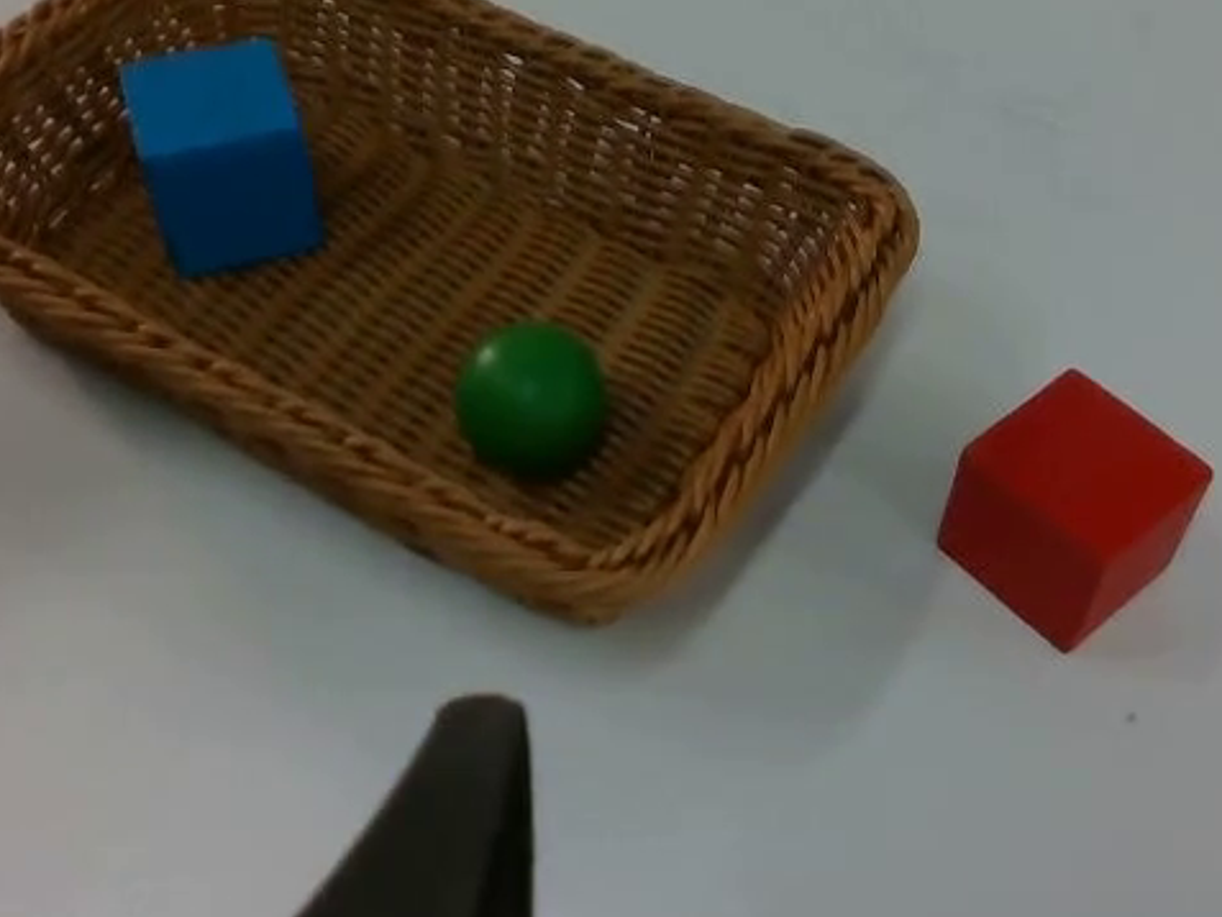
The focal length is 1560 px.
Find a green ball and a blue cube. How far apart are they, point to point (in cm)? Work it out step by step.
Green ball: pixel (534, 403), depth ≈ 44.9 cm
Blue cube: pixel (221, 147), depth ≈ 48.2 cm
Difference in the image plane ≈ 12.5 cm
Depth difference = 48.2 - 44.9 = 3.3 cm
Total distance = sqrt(difference in the image plane^2 + depth difference^2) = sqrt(12.5^2 + 3.3^2) = 12.9 cm
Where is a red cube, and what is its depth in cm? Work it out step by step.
Location: (1074, 498)
Opposite edges: (994, 590), (1143, 418)
Span in the image = sqrt((1143 - 994)^2 + (590 - 418)^2) = 228 px
Actual span ≈ 6.5 cm
Distance = focal length * actual span / span in the image = 1560 * 6.5 / 228 = 44.5 cm
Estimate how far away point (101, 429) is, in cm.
49.1
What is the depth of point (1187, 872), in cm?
40.6
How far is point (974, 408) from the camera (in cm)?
50.6
